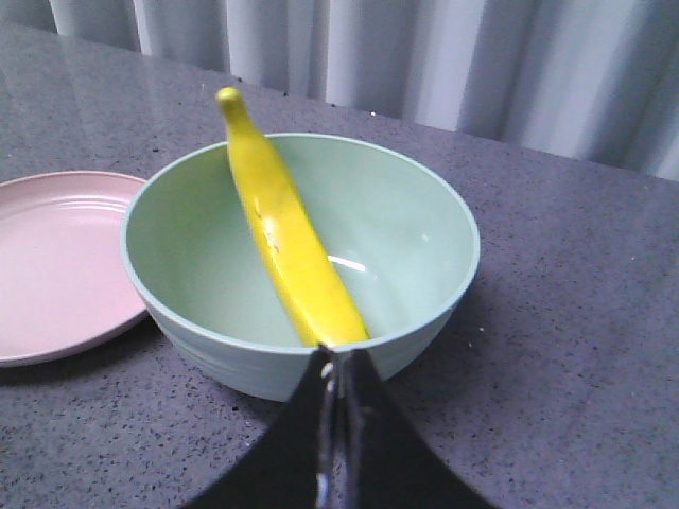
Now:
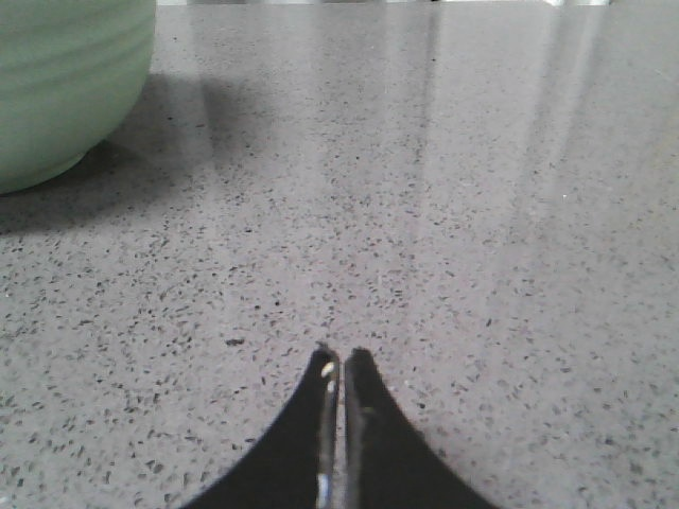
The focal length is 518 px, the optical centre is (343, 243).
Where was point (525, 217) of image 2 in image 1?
out of view
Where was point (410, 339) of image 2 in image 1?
out of view
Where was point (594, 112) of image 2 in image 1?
out of view
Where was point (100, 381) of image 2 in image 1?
out of view
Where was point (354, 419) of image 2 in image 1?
on the gripper
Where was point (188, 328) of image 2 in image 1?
out of view
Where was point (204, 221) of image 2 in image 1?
hidden
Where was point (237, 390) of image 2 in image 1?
out of view
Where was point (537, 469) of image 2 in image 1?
out of view
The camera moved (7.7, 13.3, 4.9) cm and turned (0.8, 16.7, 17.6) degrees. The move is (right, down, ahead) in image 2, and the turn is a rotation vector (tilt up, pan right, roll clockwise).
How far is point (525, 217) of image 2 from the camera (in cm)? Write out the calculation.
In image 1: out of view, so can't triangulate
Estimated depth: about 23.7 cm
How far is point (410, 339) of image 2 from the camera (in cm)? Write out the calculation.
In image 1: out of view, so can't triangulate
Estimated depth: about 17.6 cm
